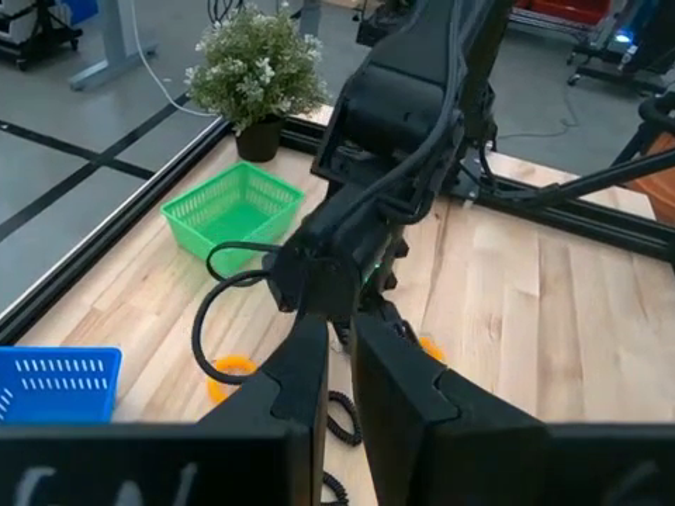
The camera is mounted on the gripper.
Given the surface at (561, 411) and the surface at (380, 26), return the one farther from the camera. Tell me briefly.
Answer: The surface at (380, 26), I'd say.
Let me check the distance from the surface at (561, 411) to the surface at (380, 26). Report lengths in cm. Roughly is fine. Tell me briefly.
Answer: ~192 cm
The surface at (94, 62) or the surface at (187, 309): which one is nearer the camera? Tell me briefly.
Answer: The surface at (187, 309).
Depth estimate for the surface at (405, 152), please. Report lengths in cm. Roughly is fine. Tell me briefly.
Answer: It's 30 cm away.
In this image, which is closer: the surface at (30, 269) or the surface at (273, 51)? Tell me briefly.
Answer: Looks like the surface at (273, 51).
